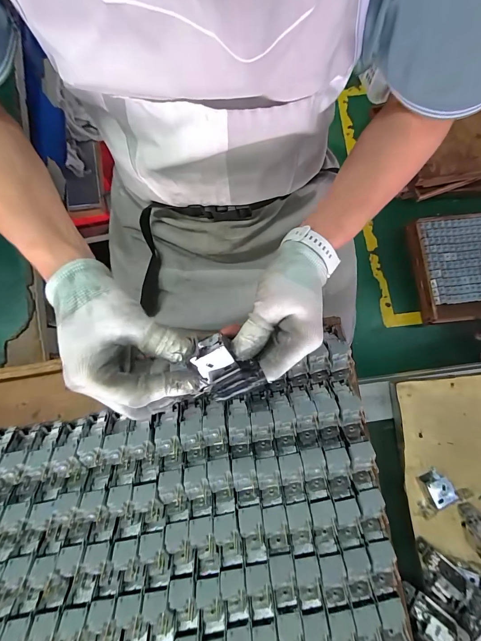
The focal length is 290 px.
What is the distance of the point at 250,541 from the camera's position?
12.17 inches

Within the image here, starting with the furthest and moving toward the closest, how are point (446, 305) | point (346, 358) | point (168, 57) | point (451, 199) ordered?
point (451, 199)
point (446, 305)
point (346, 358)
point (168, 57)

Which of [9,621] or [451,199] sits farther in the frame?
[451,199]

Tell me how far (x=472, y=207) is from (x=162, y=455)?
1.38 metres

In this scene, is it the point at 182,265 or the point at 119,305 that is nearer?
the point at 119,305

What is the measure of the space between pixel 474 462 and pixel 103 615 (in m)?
0.44

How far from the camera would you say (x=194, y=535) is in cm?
29.1

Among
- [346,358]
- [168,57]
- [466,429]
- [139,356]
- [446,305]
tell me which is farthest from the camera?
[446,305]

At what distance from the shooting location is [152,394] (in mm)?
226

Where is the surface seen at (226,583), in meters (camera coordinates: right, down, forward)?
(-0.012, 0.243, 0.289)

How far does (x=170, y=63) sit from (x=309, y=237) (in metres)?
0.16

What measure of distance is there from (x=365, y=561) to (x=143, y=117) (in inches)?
18.48

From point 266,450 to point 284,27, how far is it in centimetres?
34.5

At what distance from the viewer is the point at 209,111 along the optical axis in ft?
0.78

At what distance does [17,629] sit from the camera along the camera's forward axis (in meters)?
0.29

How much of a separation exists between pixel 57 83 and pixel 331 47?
2.917ft

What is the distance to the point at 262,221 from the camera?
0.39m

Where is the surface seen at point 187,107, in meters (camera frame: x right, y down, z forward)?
(-0.044, -0.182, 0.242)

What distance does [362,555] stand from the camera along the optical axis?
28.5cm

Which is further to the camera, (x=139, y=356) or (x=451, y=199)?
(x=451, y=199)

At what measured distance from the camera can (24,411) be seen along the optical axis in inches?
14.34

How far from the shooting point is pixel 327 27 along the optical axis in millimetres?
175

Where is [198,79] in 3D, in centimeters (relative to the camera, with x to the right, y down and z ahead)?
(-2.8, -16.8, 19.5)
